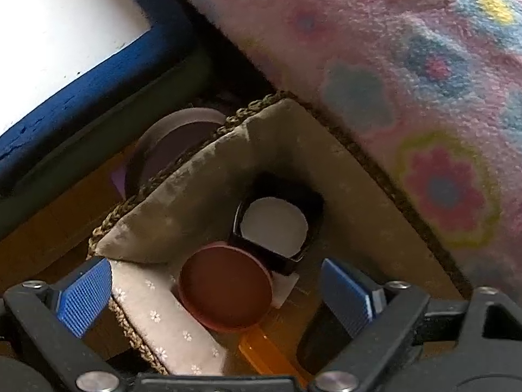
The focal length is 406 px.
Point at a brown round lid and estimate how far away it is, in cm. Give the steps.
Location: (224, 286)
Endpoints: (191, 255), (260, 321)
Size in pixels = √((260 - 191)² + (321 - 255)²) = 95 px
Real size ≈ 7.6 cm
Distance = focal length · real size / size in pixels = 406 · 7.6 / 95 = 32.5 cm
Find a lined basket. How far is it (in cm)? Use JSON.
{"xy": [162, 194], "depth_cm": 26.6}
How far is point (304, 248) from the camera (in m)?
0.306
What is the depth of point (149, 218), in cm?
27.0
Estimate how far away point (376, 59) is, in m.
0.236
